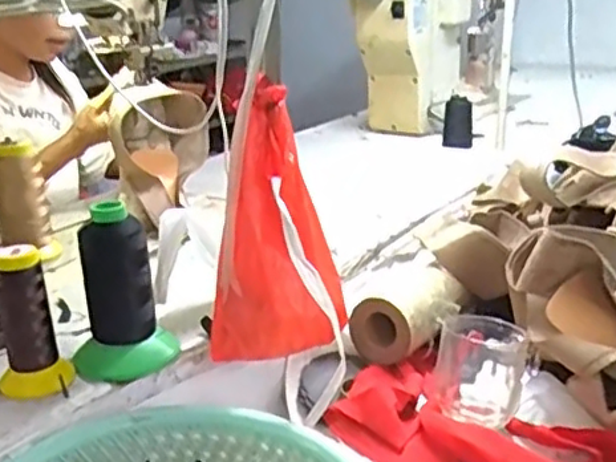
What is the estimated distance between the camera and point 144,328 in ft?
2.07

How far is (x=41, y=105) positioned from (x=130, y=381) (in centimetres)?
88.3

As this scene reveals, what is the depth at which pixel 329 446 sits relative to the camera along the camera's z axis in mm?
487

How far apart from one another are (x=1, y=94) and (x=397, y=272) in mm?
759

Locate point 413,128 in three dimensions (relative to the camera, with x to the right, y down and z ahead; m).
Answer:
(0.218, -0.213, 1.577)

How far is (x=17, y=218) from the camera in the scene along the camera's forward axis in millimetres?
688

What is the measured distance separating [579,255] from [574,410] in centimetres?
15.0

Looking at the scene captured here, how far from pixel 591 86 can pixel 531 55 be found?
0.20 metres

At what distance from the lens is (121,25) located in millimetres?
880

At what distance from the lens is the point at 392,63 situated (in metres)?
1.51

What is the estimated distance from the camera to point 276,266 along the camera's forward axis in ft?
1.96

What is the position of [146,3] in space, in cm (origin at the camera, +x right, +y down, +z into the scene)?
(-19.2, -27.1, 89.0)

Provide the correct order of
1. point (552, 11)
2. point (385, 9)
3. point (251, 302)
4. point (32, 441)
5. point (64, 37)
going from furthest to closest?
point (552, 11) → point (385, 9) → point (64, 37) → point (251, 302) → point (32, 441)

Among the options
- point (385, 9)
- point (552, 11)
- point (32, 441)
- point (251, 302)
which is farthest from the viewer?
point (552, 11)

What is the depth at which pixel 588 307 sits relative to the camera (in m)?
0.66

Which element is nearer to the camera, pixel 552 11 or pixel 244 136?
pixel 244 136

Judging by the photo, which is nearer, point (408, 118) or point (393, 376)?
point (393, 376)

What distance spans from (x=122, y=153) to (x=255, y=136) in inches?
17.58

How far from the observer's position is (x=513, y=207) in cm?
94.2

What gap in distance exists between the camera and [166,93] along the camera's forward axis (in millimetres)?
970

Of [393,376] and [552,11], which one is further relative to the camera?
[552,11]

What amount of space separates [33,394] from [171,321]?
149 mm

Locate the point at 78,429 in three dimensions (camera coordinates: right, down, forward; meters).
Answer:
(-0.168, 0.146, 0.547)
